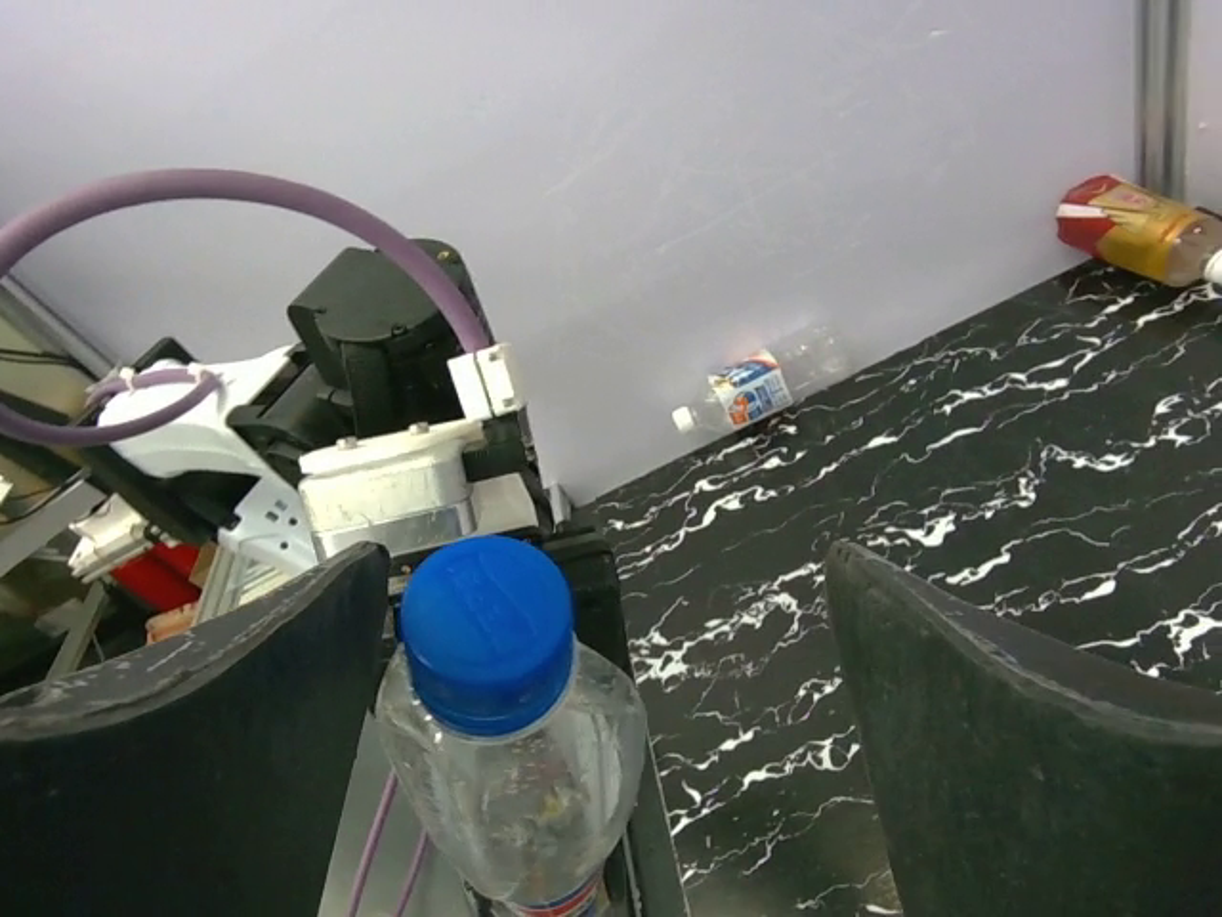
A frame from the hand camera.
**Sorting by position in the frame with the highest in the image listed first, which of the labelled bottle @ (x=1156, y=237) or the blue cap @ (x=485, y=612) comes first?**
the labelled bottle

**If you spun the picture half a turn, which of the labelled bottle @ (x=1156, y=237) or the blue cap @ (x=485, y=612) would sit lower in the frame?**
the labelled bottle

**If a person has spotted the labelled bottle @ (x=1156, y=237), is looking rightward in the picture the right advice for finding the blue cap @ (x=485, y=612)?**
no

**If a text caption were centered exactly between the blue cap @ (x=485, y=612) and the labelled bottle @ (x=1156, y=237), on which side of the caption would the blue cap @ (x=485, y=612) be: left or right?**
left

